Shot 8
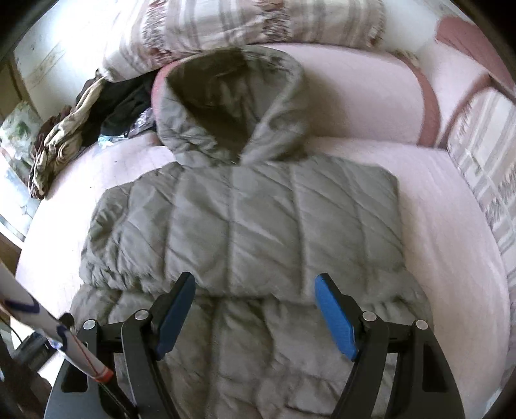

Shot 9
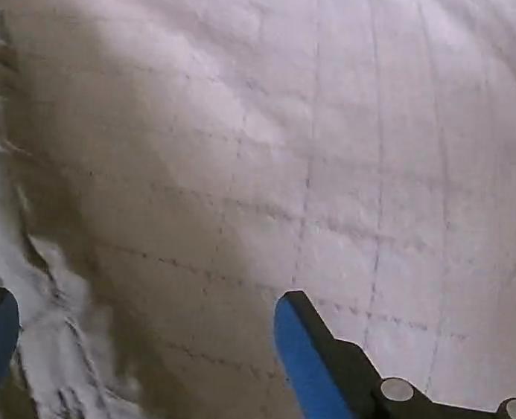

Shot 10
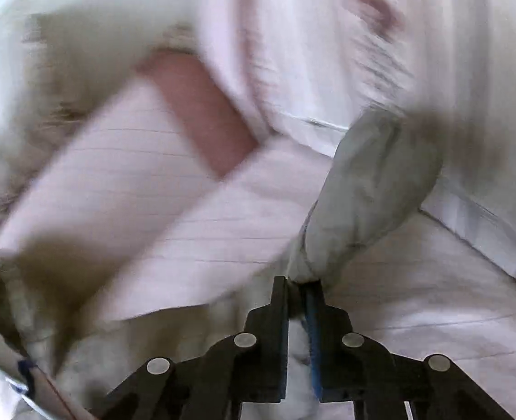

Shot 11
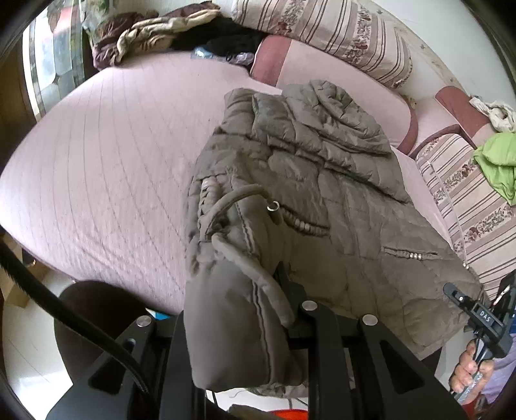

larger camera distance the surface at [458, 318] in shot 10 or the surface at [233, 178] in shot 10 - the surface at [233, 178] in shot 10
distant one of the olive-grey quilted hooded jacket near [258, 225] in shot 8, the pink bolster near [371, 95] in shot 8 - the pink bolster
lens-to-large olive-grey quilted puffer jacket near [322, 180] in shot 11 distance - 32.3 cm
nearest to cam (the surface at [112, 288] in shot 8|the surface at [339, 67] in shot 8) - the surface at [112, 288] in shot 8
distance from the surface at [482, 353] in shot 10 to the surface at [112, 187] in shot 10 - 51.6 cm
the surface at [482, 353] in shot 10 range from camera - 15.0 cm
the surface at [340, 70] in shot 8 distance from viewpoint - 31.4 cm
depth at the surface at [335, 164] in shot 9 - 21.6 cm
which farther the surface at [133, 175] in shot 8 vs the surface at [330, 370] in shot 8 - the surface at [133, 175] in shot 8
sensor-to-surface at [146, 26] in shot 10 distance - 51.0 cm
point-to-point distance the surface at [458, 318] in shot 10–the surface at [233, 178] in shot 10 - 37.1 cm
